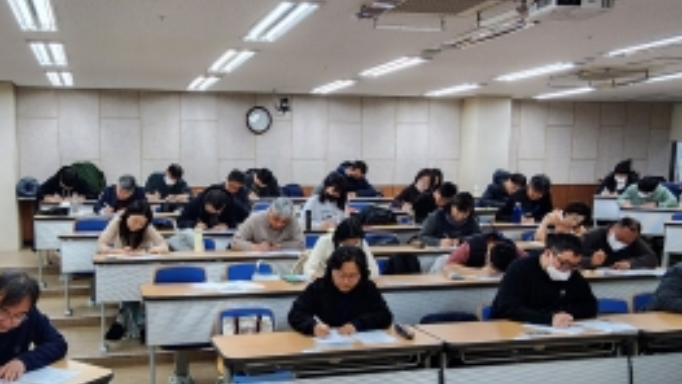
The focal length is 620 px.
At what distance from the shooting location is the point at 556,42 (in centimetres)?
838

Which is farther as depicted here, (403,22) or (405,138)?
(405,138)

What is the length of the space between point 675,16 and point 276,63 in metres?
4.80

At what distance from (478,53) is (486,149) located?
6.78m

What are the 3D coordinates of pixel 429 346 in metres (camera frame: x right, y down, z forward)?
(0.50, 0.93, 3.75)

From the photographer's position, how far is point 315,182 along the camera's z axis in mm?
14454

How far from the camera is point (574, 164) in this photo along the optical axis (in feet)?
55.8

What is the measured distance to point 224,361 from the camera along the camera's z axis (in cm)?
339

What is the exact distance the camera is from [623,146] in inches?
687

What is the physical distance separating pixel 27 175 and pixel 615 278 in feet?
34.7

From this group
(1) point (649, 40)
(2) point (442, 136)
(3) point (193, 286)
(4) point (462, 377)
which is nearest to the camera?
(4) point (462, 377)

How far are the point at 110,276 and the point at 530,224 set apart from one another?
6016mm

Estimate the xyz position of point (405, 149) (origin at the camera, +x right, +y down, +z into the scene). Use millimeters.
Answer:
(1382, -931, 15271)

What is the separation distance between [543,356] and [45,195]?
367 inches

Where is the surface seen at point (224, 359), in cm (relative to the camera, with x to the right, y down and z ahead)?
(-67, 95, 337)

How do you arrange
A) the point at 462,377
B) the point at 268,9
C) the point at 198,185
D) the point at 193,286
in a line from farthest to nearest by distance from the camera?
the point at 198,185, the point at 268,9, the point at 193,286, the point at 462,377

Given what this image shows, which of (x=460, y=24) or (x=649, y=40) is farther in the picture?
(x=649, y=40)

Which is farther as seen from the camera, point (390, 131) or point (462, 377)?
point (390, 131)

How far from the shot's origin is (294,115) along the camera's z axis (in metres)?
14.1

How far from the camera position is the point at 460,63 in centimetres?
981

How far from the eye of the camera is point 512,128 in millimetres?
16121

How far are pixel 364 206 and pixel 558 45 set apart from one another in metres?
3.79

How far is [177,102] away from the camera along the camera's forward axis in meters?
13.0
